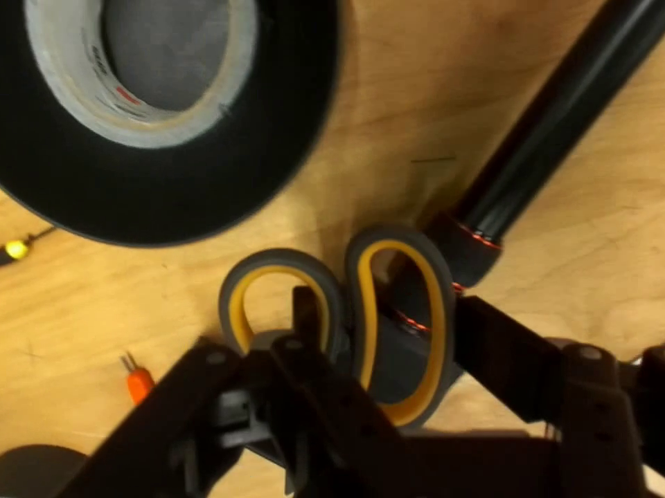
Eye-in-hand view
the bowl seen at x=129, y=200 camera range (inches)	9.5
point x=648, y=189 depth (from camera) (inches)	10.9
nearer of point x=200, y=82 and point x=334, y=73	point x=334, y=73
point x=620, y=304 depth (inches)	11.8
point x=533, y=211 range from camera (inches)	11.1
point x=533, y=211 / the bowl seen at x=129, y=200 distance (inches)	8.3
